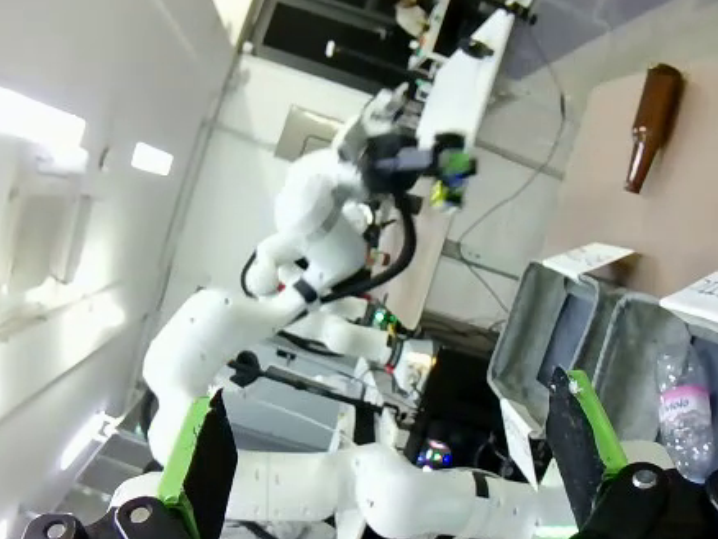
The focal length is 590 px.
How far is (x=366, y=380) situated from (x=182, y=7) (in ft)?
9.227

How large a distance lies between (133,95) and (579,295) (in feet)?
10.713

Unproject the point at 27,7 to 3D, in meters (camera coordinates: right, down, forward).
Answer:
(-1.292, -1.009, 1.915)

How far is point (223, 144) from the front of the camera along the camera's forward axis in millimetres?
5786

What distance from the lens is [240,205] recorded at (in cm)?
586.3

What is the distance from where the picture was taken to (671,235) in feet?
2.339

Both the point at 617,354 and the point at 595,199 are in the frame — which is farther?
the point at 595,199

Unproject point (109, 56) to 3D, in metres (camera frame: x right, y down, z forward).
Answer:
(-1.342, -1.135, 2.875)

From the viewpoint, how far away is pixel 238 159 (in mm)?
5819

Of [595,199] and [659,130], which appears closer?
[659,130]

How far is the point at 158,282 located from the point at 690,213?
17.976 ft

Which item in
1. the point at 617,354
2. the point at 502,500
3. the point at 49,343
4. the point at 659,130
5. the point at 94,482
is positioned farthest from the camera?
the point at 94,482

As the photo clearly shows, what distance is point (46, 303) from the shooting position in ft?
10.236

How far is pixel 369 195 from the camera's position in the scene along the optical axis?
91.1cm

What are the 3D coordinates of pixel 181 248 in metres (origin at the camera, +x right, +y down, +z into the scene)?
(-1.788, -0.210, 5.835)

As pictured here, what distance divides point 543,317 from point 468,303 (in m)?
2.249

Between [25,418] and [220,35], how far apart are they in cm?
350.2

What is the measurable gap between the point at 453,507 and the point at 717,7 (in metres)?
2.098

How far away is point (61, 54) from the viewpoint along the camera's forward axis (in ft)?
7.718

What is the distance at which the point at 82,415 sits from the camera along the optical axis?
4.298 metres

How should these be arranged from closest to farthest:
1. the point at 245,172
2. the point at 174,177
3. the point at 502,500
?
the point at 502,500 < the point at 174,177 < the point at 245,172

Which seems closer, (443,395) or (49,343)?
(443,395)

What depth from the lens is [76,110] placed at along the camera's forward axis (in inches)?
107.30
